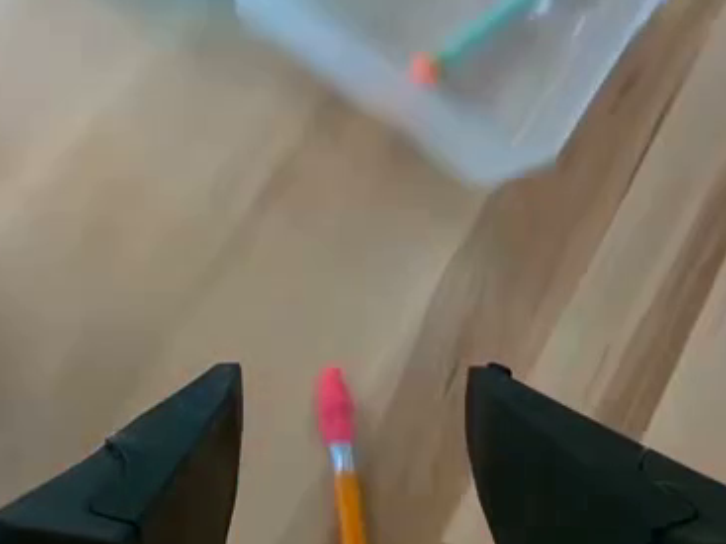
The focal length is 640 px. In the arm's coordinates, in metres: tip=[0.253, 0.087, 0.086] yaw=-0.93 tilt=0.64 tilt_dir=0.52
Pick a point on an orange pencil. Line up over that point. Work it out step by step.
Orange pencil: pixel (335, 406)
Spot straight below the gripper: (310, 435)
Error right in the image ≈ 0.007 m
Error up in the image ≈ 0.010 m
Image right, in the arm's axes = (cos(yaw), sin(yaw)) = (cos(-0.93), sin(-0.93)) = (0.598, -0.802)
Image up, in the arm's axes = (-sin(yaw), cos(yaw)) = (0.802, 0.598)
Move = error right × image right + error up × image up = 0.007 × (0.598, -0.802) + 0.010 × (0.802, 0.598) = (0.012, 0.000) m
Target = tip + move = (0.253, 0.087) + (0.012, 0.000) = (0.265, 0.087) m
Distance to move = √(0.012² + 0.000²) = 0.012 m
Lined up before moving (within 0.02 m)? 0.012 < 0.02, so yes
